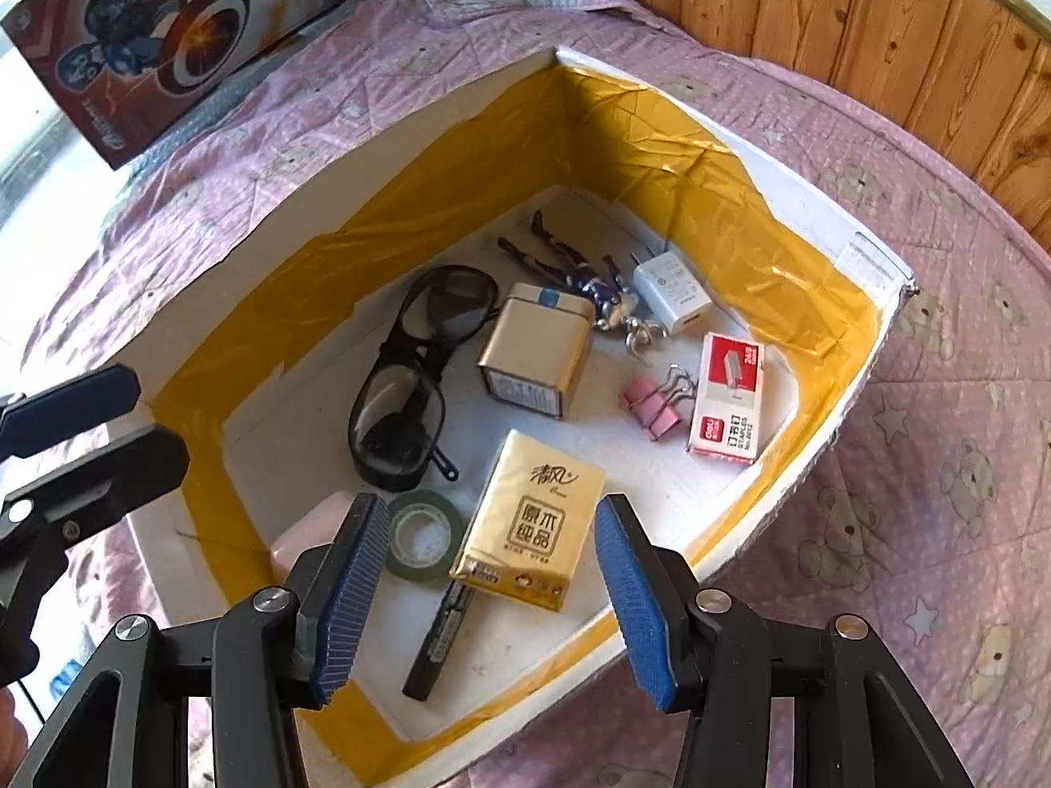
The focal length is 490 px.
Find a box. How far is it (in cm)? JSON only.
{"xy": [530, 527], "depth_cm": 21.3}
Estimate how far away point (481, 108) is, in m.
0.240
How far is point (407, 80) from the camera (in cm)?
43.2
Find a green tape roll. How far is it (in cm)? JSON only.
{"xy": [427, 531], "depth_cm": 25.3}
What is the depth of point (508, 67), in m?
0.229
